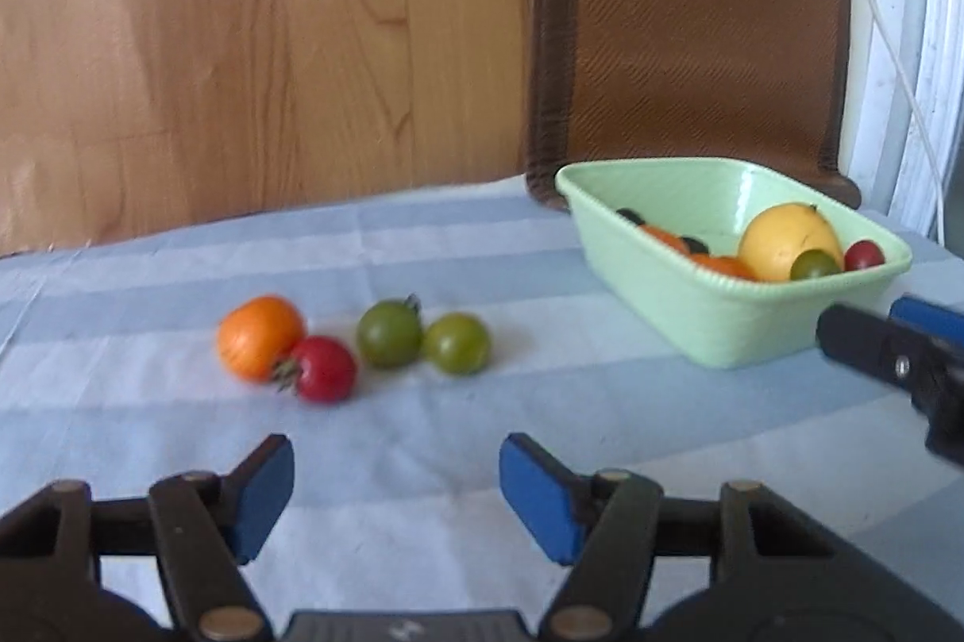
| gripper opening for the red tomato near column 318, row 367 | 3 centimeters |
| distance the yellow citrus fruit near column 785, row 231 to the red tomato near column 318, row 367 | 24 centimeters |
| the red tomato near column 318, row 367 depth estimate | 23 centimeters |
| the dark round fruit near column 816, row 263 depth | 23 centimeters |
